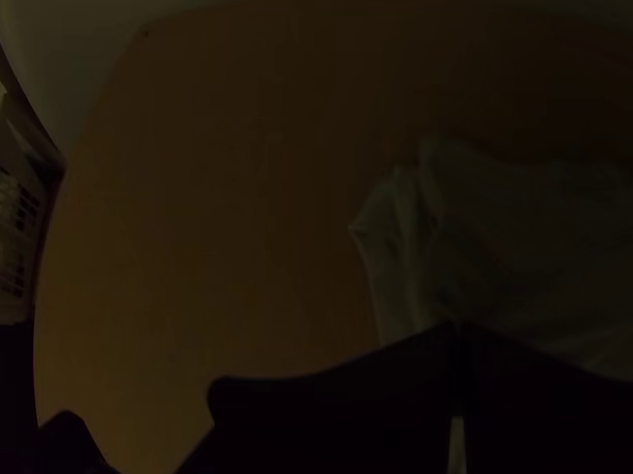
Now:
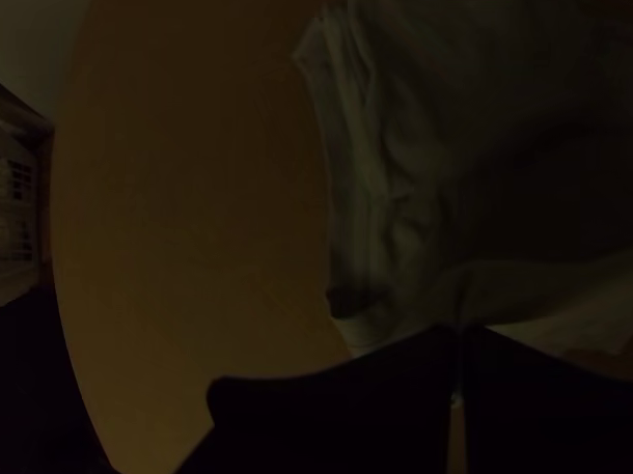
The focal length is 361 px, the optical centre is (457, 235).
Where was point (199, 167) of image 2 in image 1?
[216, 332]
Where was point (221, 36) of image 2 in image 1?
[258, 164]
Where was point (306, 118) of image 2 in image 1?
[358, 308]
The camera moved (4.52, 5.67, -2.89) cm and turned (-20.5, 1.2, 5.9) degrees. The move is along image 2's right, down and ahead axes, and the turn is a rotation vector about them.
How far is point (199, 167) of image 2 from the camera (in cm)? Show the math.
Same point in image 1: (216, 332)
Lens distortion: too large to triangulate
Depth: about 20.3 cm
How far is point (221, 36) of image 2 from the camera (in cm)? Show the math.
Same point in image 1: (258, 164)
Lens distortion: too large to triangulate
Depth: about 21.0 cm
